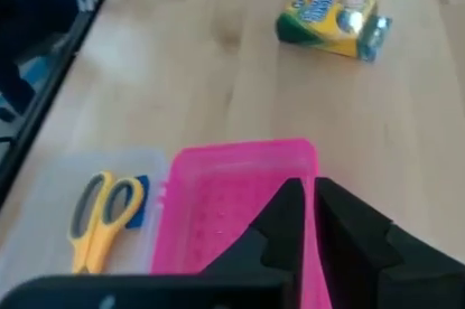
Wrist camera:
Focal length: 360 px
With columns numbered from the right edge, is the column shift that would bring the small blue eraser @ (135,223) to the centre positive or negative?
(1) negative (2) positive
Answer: 1
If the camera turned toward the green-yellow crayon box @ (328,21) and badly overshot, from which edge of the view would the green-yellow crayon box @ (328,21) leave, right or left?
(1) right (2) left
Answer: 2
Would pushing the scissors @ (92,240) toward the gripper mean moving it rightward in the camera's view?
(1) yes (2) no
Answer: 1
